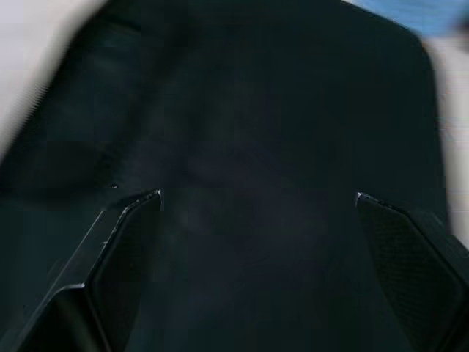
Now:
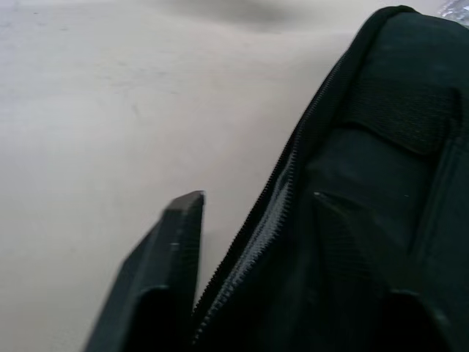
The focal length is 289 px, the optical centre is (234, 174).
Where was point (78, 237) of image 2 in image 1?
out of view
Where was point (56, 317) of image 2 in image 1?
out of view
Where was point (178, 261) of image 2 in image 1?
on the gripper
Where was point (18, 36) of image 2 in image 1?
out of view
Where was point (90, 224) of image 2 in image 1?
out of view
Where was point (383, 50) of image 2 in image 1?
out of view
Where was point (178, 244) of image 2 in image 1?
on the gripper
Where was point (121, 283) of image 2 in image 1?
on the gripper
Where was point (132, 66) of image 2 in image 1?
out of view
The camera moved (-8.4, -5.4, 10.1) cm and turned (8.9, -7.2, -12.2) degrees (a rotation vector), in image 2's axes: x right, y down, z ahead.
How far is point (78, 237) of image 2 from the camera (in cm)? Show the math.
In image 1: out of view, so can't triangulate
Depth ≈ 10.3 cm
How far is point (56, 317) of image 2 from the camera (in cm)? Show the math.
In image 1: out of view, so can't triangulate
Depth ≈ 8.6 cm
